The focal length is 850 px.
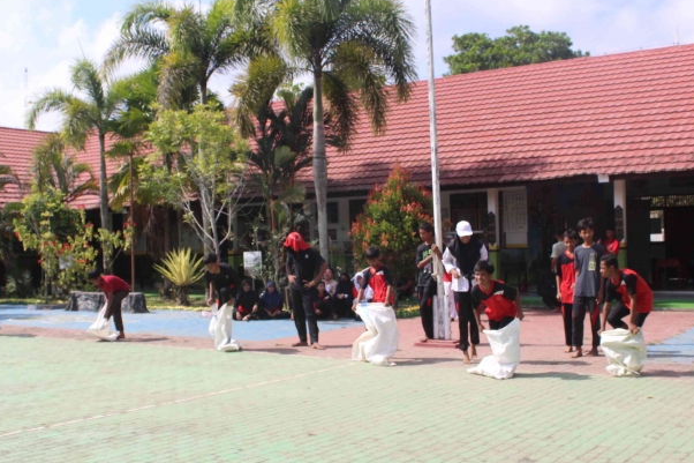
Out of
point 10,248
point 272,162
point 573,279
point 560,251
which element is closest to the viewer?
point 573,279

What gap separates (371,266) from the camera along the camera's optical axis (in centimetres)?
1161

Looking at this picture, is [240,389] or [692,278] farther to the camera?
[692,278]

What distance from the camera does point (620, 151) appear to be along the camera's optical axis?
1941 centimetres

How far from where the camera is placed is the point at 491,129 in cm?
2258

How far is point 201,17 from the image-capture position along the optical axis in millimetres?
20995

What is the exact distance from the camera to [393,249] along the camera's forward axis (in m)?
17.8

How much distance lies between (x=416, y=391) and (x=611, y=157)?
12.1 meters

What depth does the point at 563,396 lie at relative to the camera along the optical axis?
8.59 m

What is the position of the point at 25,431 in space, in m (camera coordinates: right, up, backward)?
(-2.82, -1.75, -7.39)

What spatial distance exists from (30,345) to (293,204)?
10048mm

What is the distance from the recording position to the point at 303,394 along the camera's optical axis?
9051mm

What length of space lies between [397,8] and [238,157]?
16.7ft

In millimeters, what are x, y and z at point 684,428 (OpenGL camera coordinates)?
(2772, -1621, -7076)

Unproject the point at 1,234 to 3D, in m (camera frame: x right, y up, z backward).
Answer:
(-10.32, -0.10, -25.17)

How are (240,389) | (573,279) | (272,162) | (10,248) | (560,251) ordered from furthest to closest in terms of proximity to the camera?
1. (10,248)
2. (272,162)
3. (560,251)
4. (573,279)
5. (240,389)

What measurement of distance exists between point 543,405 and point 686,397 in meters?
1.47

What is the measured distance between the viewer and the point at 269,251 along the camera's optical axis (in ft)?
64.4

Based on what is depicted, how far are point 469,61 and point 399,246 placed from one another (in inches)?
1626

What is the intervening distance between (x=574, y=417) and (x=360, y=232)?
11.0m

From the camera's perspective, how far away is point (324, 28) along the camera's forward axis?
1886 cm

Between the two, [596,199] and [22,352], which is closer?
[22,352]
